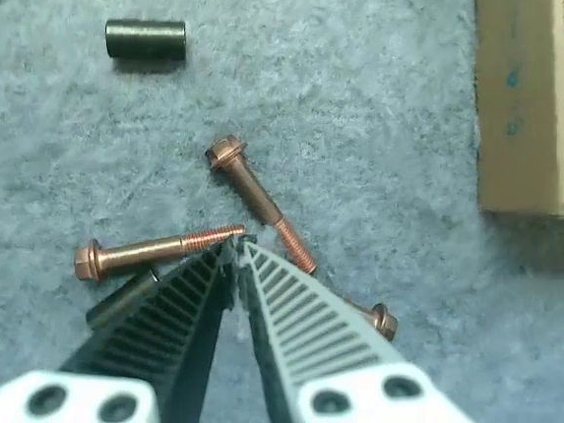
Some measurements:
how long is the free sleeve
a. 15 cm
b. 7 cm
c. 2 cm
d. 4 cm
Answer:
d.
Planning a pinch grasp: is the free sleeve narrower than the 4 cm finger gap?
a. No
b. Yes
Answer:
b.
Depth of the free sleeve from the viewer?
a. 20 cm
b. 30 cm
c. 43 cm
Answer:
a.
